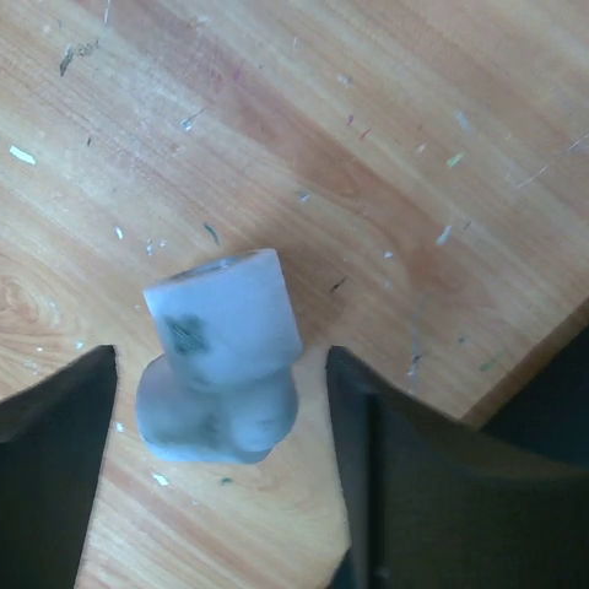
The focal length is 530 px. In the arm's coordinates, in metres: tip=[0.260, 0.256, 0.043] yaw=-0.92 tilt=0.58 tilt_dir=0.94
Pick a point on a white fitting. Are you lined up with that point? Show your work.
White fitting: pixel (217, 401)
Where the gripper would land: (219, 360)
Gap right in the image ≈ 0.003 m
Gap up in the image ≈ -0.002 m
Image right, in the arm's axes = (cos(yaw), sin(yaw)) = (cos(-0.92), sin(-0.92)) = (0.606, -0.796)
Image up, in the arm's axes = (-sin(yaw), cos(yaw)) = (0.796, 0.606)
Move = gap right × image right + gap up × image up = 0.003 × (0.606, -0.796) + (-0.002) × (0.796, 0.606) = (0.000, -0.004) m
New position = tip + move = (0.260, 0.256) + (0.000, -0.004) = (0.260, 0.252) m
Length of the move = √(0.000² + (-0.004)²) = 0.004 m
Lined up (within 0.02 m)? 0.004 < 0.02, so yes
